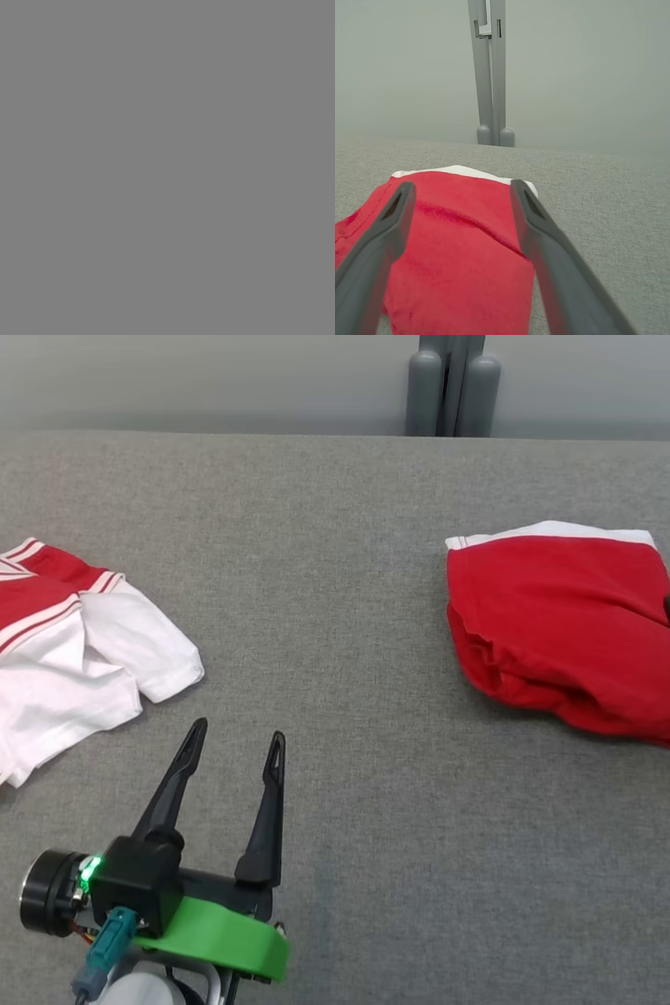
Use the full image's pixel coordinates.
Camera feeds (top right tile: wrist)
Compute the depth of the surface at (658, 146) in camera coordinates. Report lengths in cm. Roughly is fine. 63 centimetres.
Does the red garment @ (459, 247) sit beyond the 10 centimetres mark from the camera? Yes.
Guess how far the surface at (522, 28) is from the lens. Report lengths in cm. Roughly is fine. 52 centimetres.
